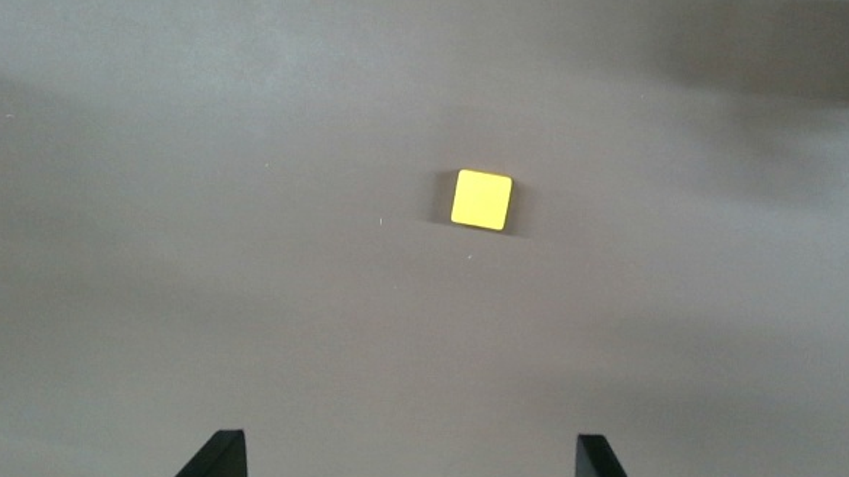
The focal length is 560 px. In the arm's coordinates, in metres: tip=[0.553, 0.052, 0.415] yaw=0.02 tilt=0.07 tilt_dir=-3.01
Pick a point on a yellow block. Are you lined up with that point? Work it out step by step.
Yellow block: pixel (484, 195)
Where the gripper would land: (466, 252)
Offset right in the picture ≈ 0.019 m
Offset up in the picture ≈ 0.061 m
Picture right, in the arm's axes = (cos(yaw), sin(yaw)) = (cos(0.02), sin(0.02)) = (1.000, 0.020)
Picture up, in the arm's axes = (-sin(yaw), cos(yaw)) = (-0.020, 1.000)
Move = offset right * picture right + offset up * picture up = 0.019 * (1.000, 0.020) + 0.061 * (-0.020, 1.000) = (0.018, 0.061) m
Goal = tip + move = (0.553, 0.052) + (0.018, 0.061) = (0.571, 0.113) m
Length of the move = sqrt(0.018^2 + 0.061^2) = 0.064 m
Lined up (within 0.02 m)? 0.064 >= 0.02, so no
